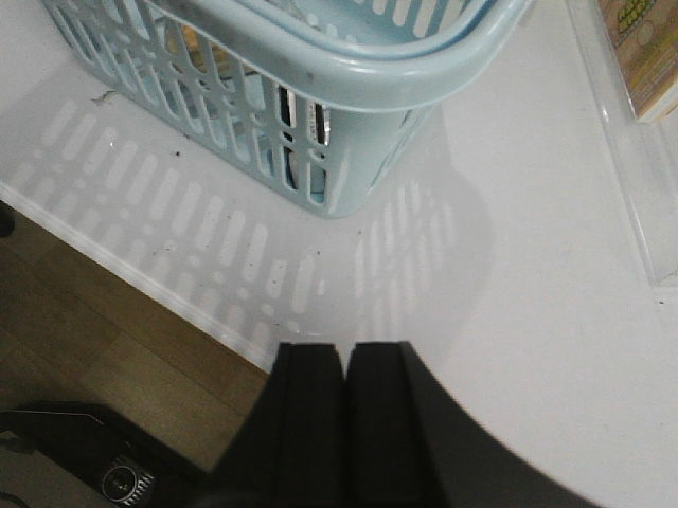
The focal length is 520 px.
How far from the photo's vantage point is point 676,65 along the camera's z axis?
0.38 m

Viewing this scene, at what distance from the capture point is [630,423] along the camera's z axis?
0.33 meters

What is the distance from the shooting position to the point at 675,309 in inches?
14.39

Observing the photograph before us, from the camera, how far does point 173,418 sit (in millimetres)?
1007

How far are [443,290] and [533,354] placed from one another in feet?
0.23

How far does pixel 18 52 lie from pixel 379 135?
316 mm

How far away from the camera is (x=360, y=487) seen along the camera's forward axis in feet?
0.24

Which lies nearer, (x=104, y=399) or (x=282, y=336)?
(x=282, y=336)

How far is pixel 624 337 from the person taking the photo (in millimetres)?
354

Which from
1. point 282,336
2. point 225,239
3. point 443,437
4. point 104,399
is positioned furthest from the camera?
point 104,399

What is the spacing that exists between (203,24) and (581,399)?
0.31 m

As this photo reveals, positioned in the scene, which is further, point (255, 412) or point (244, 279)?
point (244, 279)

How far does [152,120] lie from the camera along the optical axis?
0.39m

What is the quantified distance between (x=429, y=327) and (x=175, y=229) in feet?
0.60

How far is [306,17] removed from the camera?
0.44 meters

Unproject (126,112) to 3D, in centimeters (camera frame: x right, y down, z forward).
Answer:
(-15.5, -9.6, 39.0)

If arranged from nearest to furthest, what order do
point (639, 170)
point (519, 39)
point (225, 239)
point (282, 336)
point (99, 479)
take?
point (282, 336)
point (225, 239)
point (639, 170)
point (519, 39)
point (99, 479)

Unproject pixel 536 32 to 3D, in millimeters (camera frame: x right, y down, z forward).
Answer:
(178, -185, 465)

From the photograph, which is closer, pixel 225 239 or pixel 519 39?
pixel 225 239

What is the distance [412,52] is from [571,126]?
285 mm

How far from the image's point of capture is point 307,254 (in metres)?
0.36

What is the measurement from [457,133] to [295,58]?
250 mm

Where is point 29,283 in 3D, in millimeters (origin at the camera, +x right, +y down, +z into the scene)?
(-633, 86, 1087)
